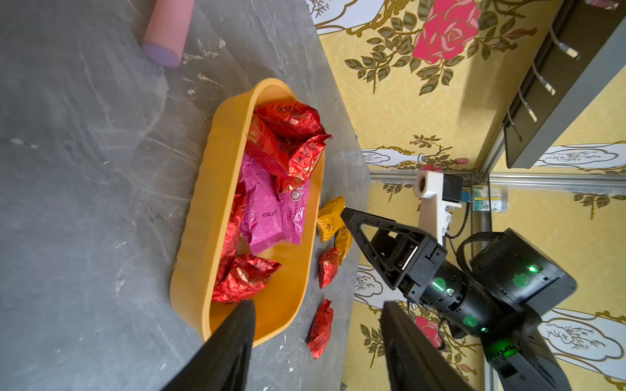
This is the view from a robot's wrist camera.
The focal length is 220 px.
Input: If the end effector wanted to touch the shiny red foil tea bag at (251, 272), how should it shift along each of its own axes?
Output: Left: 6.8 centimeters, down: 9.1 centimeters, forward: 10.9 centimeters.
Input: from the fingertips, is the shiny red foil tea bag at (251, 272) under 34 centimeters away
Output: Yes.
